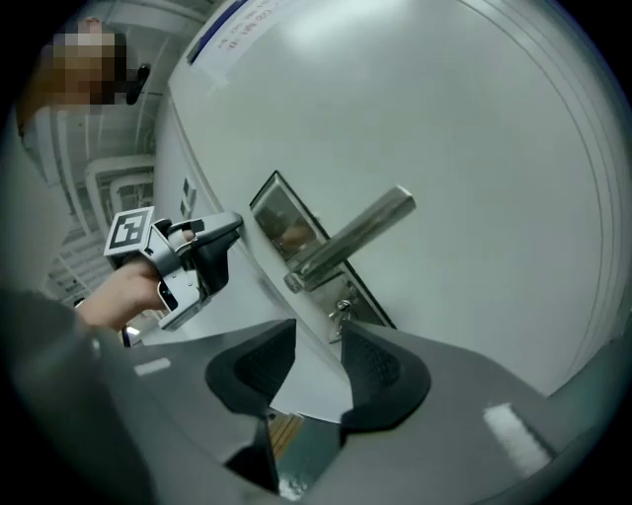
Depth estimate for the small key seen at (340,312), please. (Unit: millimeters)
The camera is 179 mm from the small key seen at (340,312).

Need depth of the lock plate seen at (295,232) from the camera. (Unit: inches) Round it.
The lock plate seen at (295,232) sits about 7 in away.

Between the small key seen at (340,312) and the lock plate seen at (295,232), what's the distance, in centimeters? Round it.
Approximately 11 cm.

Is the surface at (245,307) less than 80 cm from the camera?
yes

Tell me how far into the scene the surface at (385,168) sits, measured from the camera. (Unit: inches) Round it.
It's about 5 in away.

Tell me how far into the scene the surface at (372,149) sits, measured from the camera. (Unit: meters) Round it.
Its depth is about 0.13 m.

